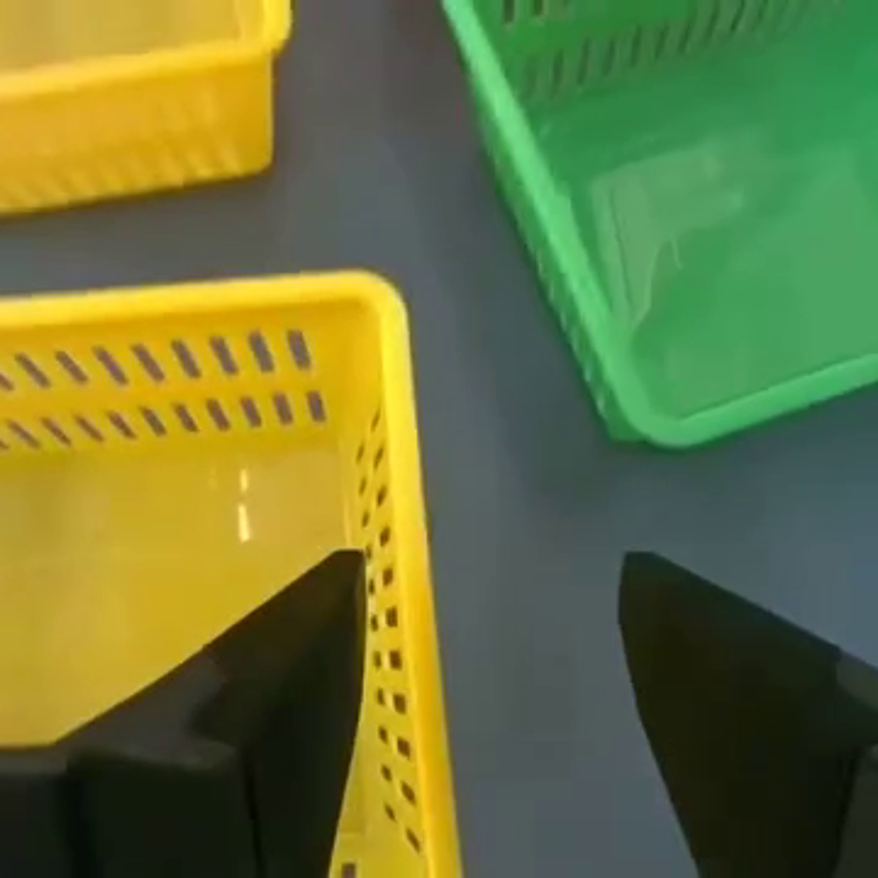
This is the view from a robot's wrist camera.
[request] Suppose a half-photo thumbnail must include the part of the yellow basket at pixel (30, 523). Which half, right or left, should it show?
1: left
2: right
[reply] 1
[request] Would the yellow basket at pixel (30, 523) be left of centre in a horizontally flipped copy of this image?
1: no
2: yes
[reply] 1
